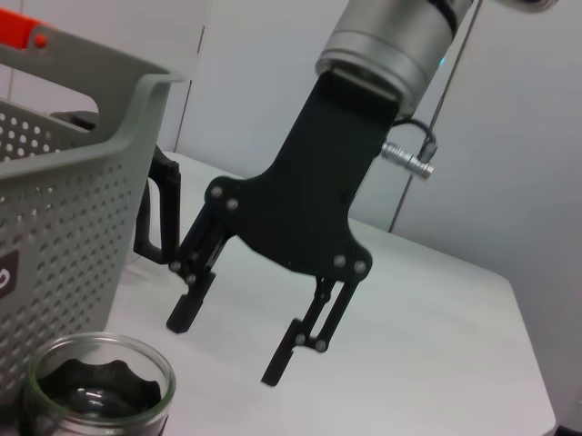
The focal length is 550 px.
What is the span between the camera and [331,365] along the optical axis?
1.486 ft

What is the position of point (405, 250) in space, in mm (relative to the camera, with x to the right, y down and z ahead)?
(175, 42, 810)

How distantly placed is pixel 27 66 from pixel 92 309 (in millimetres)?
183

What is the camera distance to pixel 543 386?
536 mm

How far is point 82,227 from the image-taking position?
0.292m

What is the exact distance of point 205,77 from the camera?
0.899 metres

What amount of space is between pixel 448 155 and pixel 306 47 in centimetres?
27.0

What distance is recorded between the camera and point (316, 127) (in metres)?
0.256

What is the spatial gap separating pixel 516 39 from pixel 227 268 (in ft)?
1.725

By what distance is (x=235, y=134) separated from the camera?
2.982 feet

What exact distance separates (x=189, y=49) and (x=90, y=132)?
0.528 metres

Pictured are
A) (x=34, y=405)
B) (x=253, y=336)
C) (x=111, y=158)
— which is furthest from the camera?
(x=253, y=336)

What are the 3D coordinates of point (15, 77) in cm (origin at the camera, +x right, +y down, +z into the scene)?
(-27.1, -14.5, 56.3)

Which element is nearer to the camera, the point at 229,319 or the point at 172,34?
the point at 229,319

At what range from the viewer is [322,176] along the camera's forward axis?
25.9 centimetres

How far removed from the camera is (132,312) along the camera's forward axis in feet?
1.433

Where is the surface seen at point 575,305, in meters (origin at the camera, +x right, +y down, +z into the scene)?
(0.435, 0.126, 0.840)

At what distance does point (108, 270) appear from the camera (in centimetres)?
34.5

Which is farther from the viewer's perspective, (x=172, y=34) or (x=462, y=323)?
(x=172, y=34)

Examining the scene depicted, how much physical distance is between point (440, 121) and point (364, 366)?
0.477 metres

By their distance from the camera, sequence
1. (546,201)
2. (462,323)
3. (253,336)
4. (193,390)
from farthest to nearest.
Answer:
1. (546,201)
2. (462,323)
3. (253,336)
4. (193,390)

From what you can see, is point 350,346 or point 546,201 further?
point 546,201

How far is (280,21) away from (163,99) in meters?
0.575
